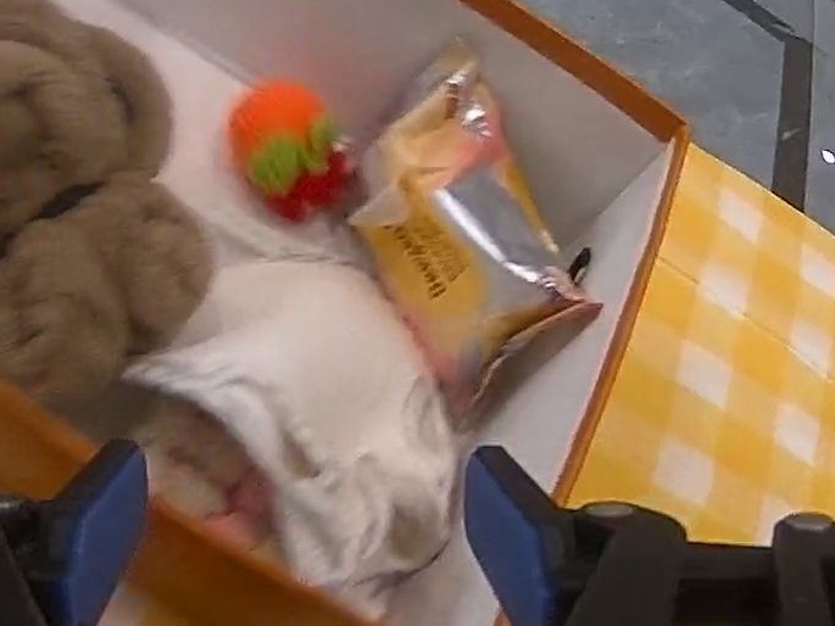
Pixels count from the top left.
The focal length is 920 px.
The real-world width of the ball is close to 1.7in.
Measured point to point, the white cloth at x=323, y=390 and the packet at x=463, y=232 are 3.2in apart.
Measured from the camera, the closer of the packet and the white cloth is the white cloth.
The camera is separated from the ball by 13.9in.
